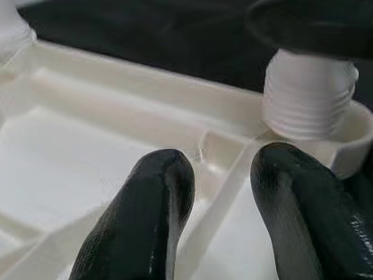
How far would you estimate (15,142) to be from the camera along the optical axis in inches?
11.58

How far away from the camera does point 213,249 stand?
19.3 cm

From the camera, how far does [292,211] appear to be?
0.072 meters

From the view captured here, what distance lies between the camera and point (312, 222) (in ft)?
0.209

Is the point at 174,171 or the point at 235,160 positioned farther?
the point at 235,160

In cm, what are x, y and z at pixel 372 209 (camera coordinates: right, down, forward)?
(12.0, 4.5, 23.4)

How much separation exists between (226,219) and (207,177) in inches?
1.42

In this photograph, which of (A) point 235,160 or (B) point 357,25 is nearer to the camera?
(B) point 357,25

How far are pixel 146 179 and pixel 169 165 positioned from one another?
11mm

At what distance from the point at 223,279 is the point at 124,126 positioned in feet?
0.483

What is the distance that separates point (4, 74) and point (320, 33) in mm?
299

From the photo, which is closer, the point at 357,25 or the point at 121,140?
the point at 357,25

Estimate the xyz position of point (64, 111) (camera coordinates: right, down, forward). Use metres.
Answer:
(-0.106, -0.025, 0.316)

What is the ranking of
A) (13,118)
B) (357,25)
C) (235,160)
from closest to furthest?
(357,25) < (235,160) < (13,118)

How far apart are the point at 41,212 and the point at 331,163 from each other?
0.591 ft

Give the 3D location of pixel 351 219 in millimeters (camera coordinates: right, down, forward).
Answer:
(28, 14, 62)

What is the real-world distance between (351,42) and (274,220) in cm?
8.5

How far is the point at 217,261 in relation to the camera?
0.188m

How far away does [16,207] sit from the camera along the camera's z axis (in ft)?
0.782

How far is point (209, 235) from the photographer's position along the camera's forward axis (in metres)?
0.196

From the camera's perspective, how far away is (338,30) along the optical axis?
135 millimetres

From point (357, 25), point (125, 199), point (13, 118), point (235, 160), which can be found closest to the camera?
point (125, 199)

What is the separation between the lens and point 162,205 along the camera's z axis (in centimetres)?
7.0
